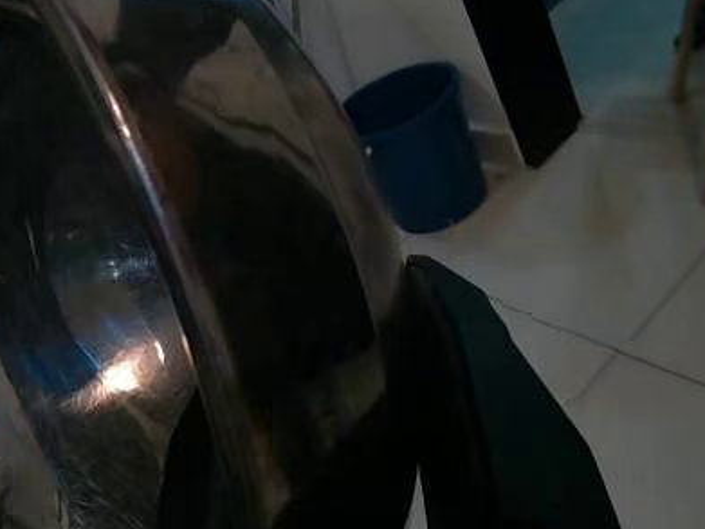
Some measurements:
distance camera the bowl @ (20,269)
0.166 m
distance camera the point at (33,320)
0.168 m
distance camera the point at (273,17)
0.077 m
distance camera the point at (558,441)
0.075 m
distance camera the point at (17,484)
0.171 m
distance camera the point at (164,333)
0.152 m
